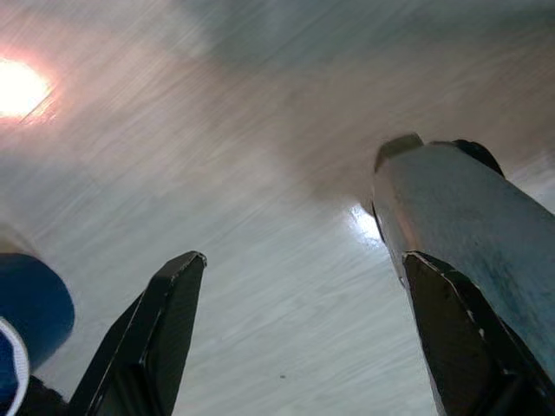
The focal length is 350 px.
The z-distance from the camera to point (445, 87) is four hundred sixty-six millimetres.
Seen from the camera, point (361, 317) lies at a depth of five hundred fifty-eight millimetres.
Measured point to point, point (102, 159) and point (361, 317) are four hundred ninety-two millimetres apart.
